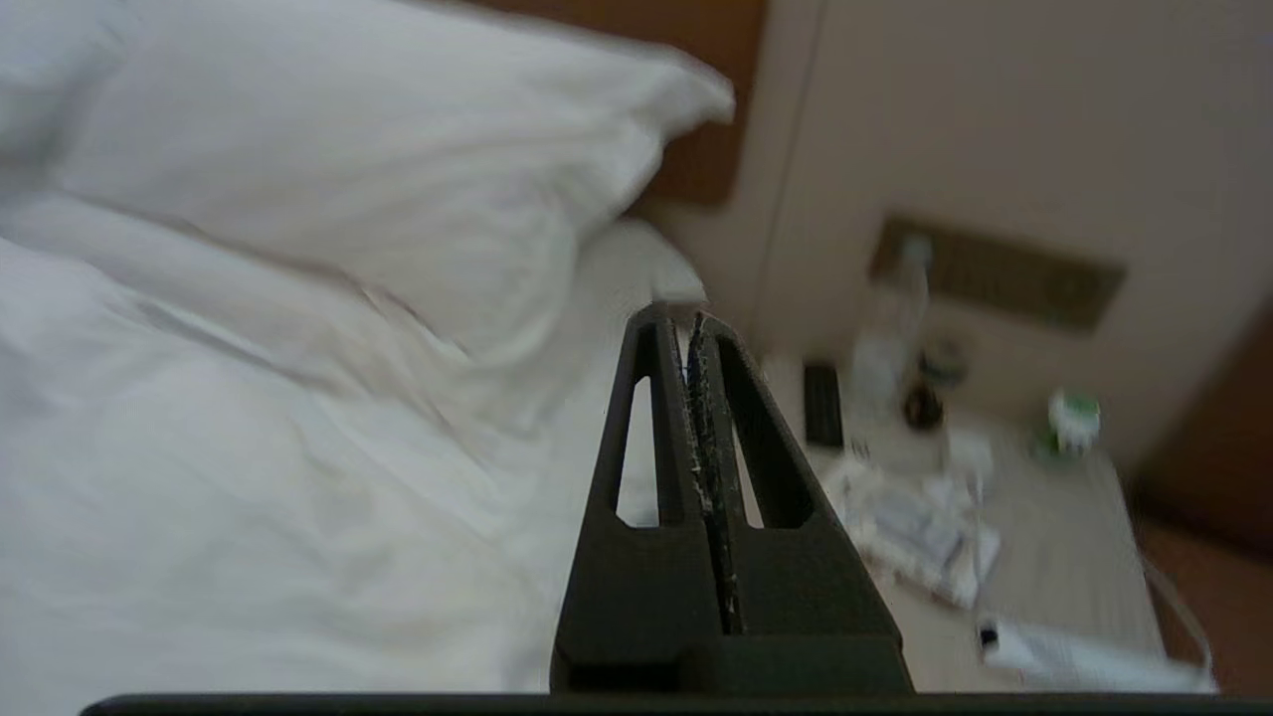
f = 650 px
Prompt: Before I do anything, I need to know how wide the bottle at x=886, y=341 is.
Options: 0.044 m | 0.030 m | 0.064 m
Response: 0.064 m

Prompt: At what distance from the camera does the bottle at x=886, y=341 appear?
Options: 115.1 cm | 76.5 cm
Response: 76.5 cm

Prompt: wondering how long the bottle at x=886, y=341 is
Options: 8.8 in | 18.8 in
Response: 8.8 in

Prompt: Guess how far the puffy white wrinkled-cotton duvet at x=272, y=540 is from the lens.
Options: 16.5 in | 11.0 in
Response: 16.5 in

